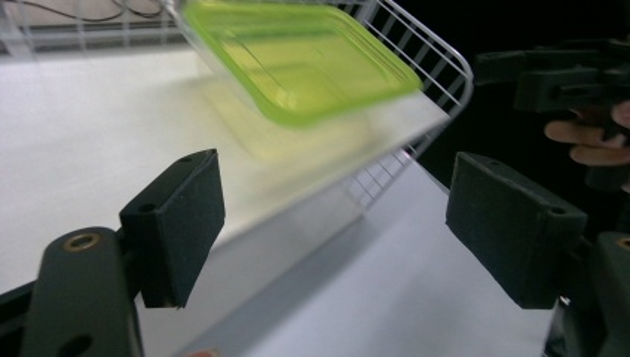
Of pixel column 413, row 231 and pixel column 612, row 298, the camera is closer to pixel column 612, row 298.
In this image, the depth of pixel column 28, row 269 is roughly 12.4 cm.
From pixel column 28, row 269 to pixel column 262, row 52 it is 16.7 cm.
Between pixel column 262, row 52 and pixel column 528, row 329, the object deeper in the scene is pixel column 528, row 329.
